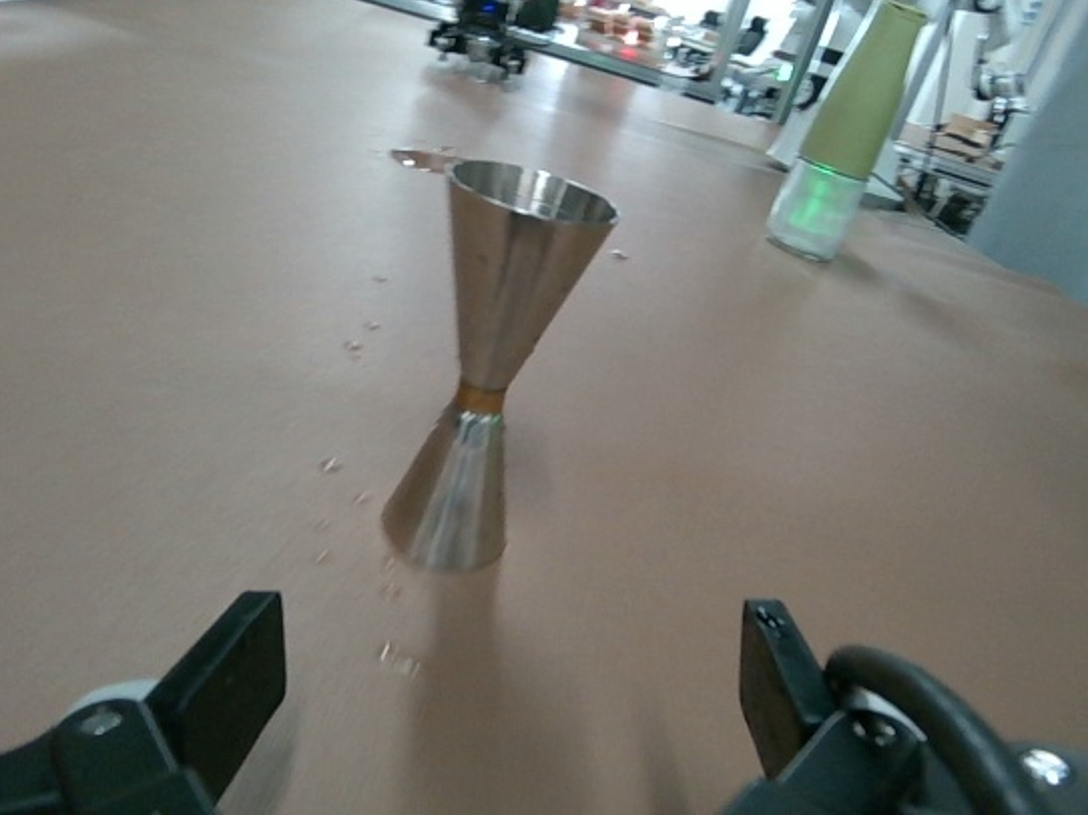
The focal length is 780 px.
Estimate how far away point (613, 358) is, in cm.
41.4
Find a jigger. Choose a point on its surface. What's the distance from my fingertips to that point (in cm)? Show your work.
Where the fingertips would meet: pixel (513, 636), depth ≈ 16.4 cm
Jigger: pixel (530, 227), depth ≈ 19.5 cm
Ahead = object depth - fingertip depth = 19.5 - 16.4 = 3.1 cm
Right of the fingertips ≈ 0.3 cm
Down from the fingertips ≈ -9.1 cm
Total distance = √(ahead² + right² + down²) = √(3.1² + 0.3² + (-9.1)²) = 9.6 cm
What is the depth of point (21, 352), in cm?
27.6
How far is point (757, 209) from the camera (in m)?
0.88
